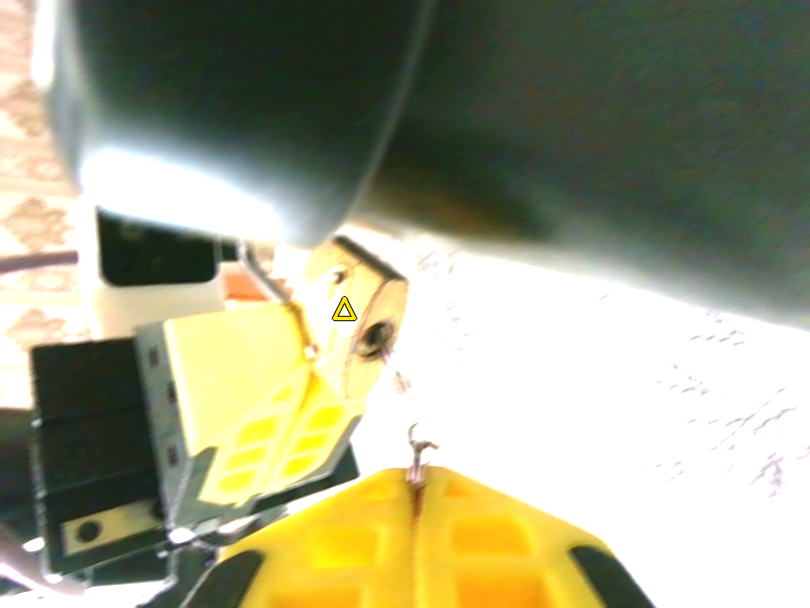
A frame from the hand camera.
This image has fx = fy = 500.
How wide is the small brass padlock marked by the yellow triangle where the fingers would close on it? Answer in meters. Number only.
0.027
